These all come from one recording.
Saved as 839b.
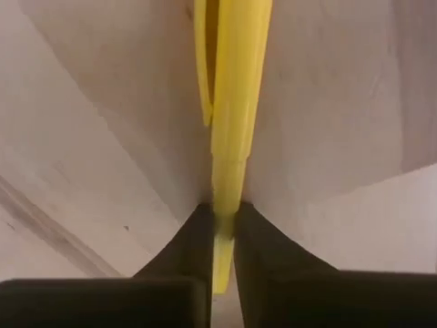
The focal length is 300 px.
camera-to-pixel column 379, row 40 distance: 7.6 cm.
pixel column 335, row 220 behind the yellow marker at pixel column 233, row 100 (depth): 3.8 cm.
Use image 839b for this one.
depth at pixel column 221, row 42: 6.8 cm.
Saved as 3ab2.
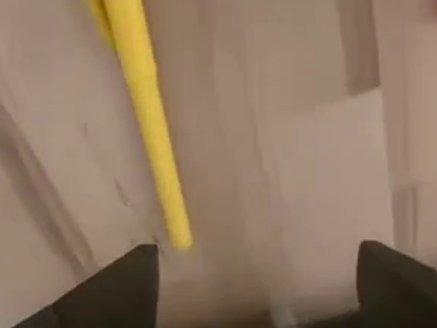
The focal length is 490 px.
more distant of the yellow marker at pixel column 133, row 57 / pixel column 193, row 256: Pixel column 193, row 256.
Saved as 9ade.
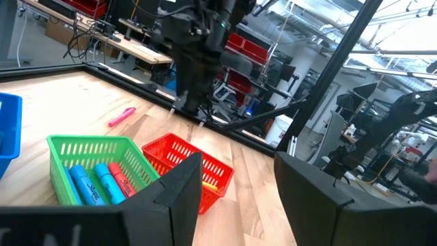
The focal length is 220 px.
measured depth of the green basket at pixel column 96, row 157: 33.1 cm.
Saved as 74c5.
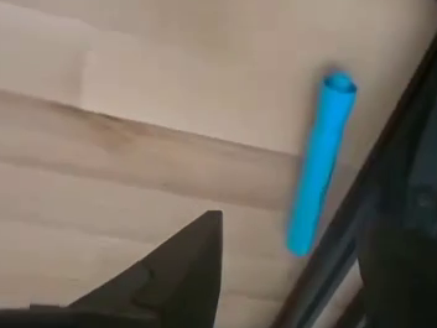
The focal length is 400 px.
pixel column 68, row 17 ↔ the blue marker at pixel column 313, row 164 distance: 14.3 cm.
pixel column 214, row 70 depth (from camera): 20.3 cm.
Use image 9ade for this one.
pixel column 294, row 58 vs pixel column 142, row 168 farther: Pixel column 294, row 58.
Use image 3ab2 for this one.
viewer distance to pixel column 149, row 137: 17.8 cm.
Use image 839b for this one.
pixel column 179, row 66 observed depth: 7.4 cm.
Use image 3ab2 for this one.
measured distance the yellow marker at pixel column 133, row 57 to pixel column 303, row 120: 6.9 cm.
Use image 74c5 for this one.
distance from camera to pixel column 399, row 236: 8.3 cm.
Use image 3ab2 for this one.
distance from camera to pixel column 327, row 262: 22.7 cm.
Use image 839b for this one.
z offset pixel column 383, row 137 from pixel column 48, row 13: 2.8 cm.
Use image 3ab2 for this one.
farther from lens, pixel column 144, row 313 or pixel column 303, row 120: Pixel column 303, row 120.
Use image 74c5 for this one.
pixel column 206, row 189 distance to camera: 25.1 cm.
